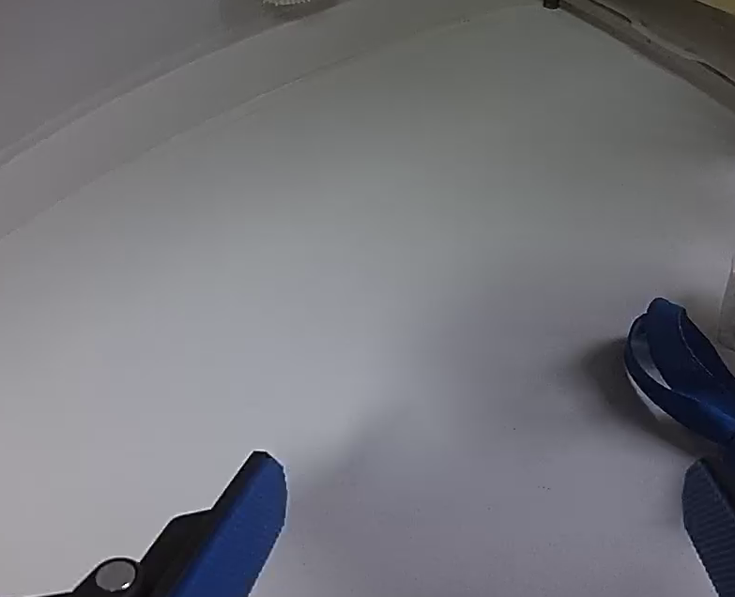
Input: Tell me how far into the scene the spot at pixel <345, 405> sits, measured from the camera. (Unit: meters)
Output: around 0.202 m
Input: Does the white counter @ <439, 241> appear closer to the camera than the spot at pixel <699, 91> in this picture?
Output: yes
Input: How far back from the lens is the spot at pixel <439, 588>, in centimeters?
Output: around 16.0 cm
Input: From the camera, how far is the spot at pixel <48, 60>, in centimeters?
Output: around 24.7 cm
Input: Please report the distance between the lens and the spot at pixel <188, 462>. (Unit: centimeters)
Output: around 19.6 cm
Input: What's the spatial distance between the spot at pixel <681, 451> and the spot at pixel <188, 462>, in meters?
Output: around 0.175 m
